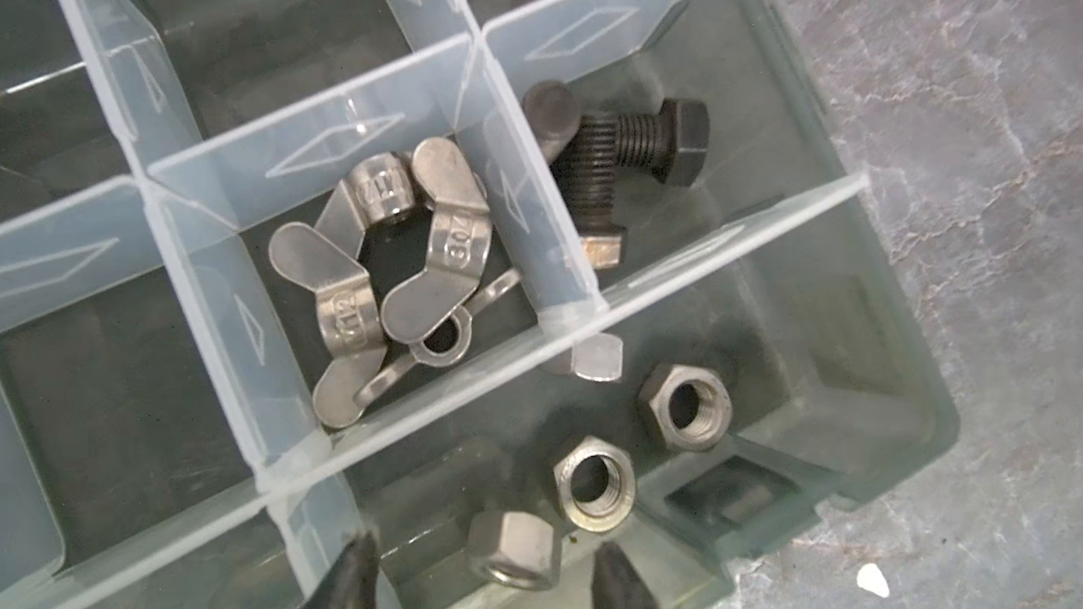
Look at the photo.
Q1. Give me the depth of the silver nut @ [683, 396]. In cm, please. Leave out the unit.
A1. 15.5

Q2. For a 5 cm opening, is the silver nut @ [683, 396] narrow enough? (yes/no)
A2. Yes.

